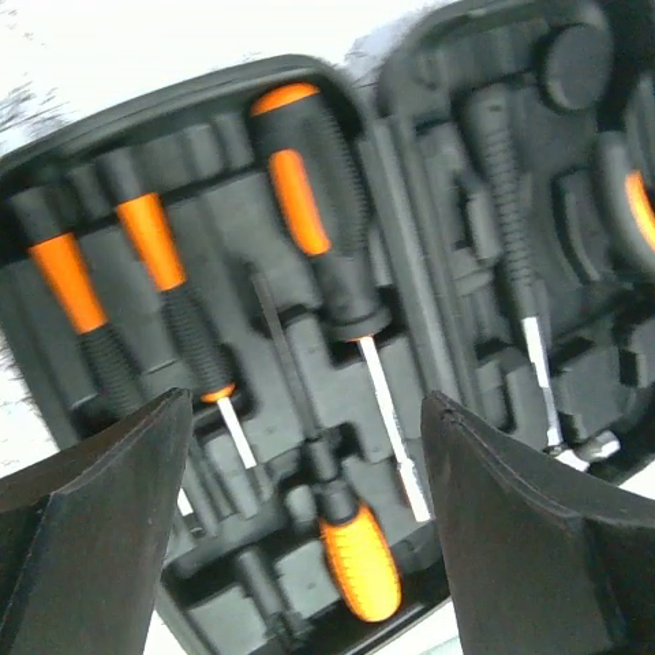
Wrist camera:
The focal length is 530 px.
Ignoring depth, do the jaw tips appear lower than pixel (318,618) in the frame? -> No.
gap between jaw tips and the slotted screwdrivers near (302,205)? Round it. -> About 3 inches.
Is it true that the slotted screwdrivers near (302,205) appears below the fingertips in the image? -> No.
